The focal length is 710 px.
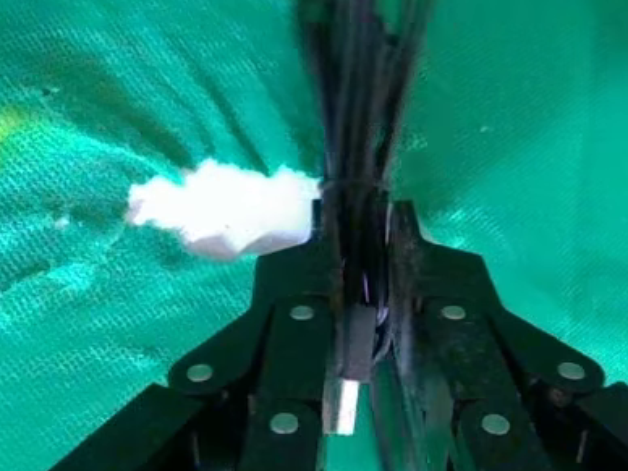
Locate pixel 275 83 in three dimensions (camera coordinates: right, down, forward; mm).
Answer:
(-9, -38, 174)

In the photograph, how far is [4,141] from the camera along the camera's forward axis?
15.4 centimetres

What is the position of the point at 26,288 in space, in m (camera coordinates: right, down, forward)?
(-0.063, 0.012, 0.156)

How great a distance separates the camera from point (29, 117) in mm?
156

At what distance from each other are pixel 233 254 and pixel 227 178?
0.060 ft

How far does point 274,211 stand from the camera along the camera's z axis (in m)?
0.174

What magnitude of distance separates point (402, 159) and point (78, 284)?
0.086m

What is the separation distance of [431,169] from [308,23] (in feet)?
0.165

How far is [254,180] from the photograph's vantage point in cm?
17.3

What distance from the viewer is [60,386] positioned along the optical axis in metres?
0.158

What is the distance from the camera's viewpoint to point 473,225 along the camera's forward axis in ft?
0.630

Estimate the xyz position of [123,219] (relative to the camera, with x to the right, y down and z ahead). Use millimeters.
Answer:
(-44, -4, 162)

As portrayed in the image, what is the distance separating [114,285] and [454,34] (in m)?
0.111

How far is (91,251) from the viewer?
6.30 inches

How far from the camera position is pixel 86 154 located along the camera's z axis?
16.0 centimetres

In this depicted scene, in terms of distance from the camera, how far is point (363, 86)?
0.168 meters
